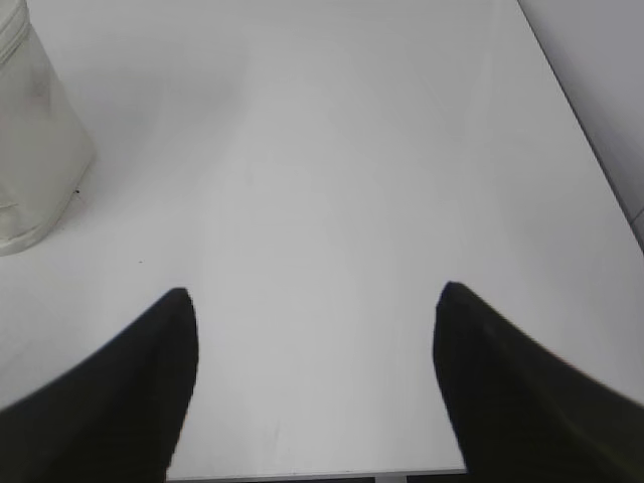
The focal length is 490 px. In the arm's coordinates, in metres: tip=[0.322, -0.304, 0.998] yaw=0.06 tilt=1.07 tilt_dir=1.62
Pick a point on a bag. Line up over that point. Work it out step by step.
Bag: pixel (30, 150)
Spot straight below the gripper: (312, 477)
Gap right in the picture ≈ -0.180 m
Gap up in the picture ≈ 0.183 m
Picture right, in the arm's axes = (cos(yaw), sin(yaw)) = (cos(0.06), sin(0.06)) = (0.998, 0.060)
Picture up, in the arm's axes = (-sin(yaw), cos(yaw)) = (-0.060, 0.998)
Move = gap right × picture right + gap up × picture up = -0.180 × (0.998, 0.060) + 0.183 × (-0.060, 0.998) = (-0.191, 0.172) m
Target = tip + move = (0.322, -0.304) + (-0.191, 0.172) = (0.131, -0.132) m
Length of the move = √((-0.191)² + 0.172²) = 0.257 m
Lined up already (within 0.02 m)? 0.257 ≥ 0.02, so no
